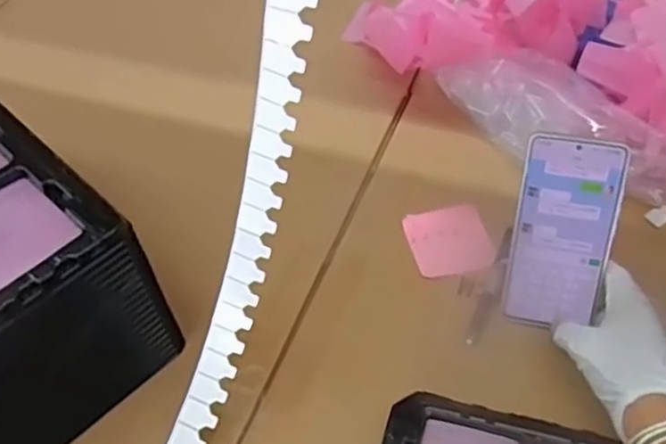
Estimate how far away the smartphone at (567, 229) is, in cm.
56.2
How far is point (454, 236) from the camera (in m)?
0.653
